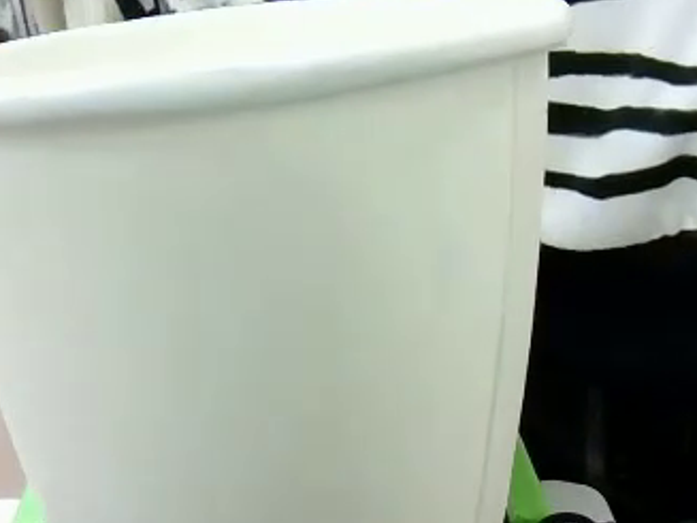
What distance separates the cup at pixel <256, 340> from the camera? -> About 0.066 m.
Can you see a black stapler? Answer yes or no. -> No.
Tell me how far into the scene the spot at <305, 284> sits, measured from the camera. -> About 0.065 m.
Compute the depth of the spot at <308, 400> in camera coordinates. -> About 0.070 m.
